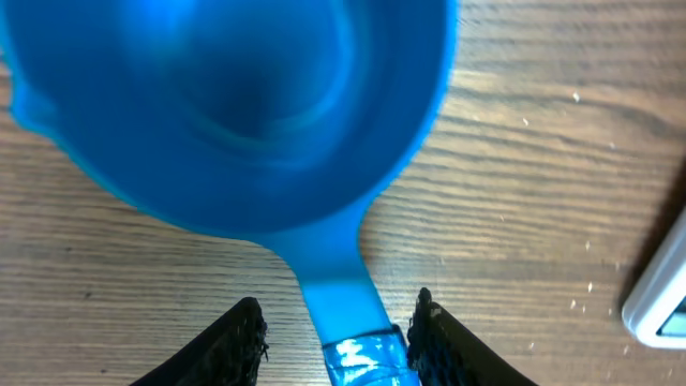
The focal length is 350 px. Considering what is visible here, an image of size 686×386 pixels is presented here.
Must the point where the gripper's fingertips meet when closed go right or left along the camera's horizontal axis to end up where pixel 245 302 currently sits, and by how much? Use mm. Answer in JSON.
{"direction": "left", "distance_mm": 24}

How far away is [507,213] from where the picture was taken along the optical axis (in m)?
0.140

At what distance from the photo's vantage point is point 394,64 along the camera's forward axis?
0.093m

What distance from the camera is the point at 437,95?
0.075 metres

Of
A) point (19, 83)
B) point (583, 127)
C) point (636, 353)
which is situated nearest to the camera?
point (19, 83)

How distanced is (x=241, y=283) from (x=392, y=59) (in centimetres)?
10.3

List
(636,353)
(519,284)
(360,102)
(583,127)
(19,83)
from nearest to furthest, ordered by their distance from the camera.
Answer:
(19,83), (360,102), (583,127), (519,284), (636,353)

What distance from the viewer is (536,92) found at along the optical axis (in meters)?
0.124

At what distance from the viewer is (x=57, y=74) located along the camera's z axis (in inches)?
2.85

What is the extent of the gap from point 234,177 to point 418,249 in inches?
3.13

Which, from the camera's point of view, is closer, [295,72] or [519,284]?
[295,72]

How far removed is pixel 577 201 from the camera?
14.0 cm

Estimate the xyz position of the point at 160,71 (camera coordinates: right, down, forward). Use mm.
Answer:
(-54, -36, 102)

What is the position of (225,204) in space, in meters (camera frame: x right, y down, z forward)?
(-0.031, 0.003, 0.090)

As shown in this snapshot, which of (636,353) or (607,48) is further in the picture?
(636,353)

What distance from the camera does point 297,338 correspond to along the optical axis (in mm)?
154

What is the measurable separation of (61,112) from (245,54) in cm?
5.5

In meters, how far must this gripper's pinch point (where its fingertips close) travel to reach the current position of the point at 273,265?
0.053

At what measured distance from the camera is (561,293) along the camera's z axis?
156 mm

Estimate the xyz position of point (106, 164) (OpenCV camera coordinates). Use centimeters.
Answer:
(-5.2, -0.6, 7.5)

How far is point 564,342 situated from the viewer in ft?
0.547

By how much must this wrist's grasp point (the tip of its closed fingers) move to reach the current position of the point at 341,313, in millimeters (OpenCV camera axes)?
(0, -4, -10)

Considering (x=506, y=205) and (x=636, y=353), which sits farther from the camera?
(x=636, y=353)

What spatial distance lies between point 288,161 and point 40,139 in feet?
0.280

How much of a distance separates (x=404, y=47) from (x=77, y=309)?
0.522ft

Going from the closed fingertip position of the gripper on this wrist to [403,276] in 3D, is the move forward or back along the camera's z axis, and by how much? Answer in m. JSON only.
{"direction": "forward", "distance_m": 0.051}

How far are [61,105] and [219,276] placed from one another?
86 millimetres
